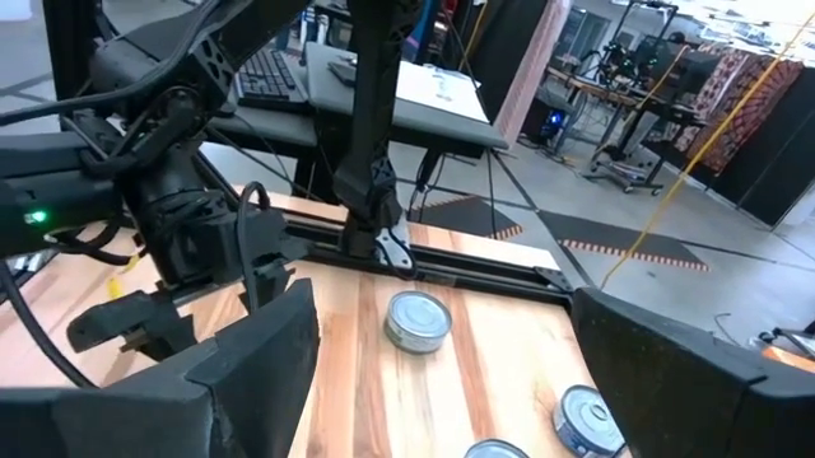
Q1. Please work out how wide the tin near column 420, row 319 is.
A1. About 8.0 cm

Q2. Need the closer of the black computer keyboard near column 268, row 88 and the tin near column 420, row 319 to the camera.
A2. The tin

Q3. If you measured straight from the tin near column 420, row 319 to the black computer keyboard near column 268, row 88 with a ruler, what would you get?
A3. About 65.9 cm

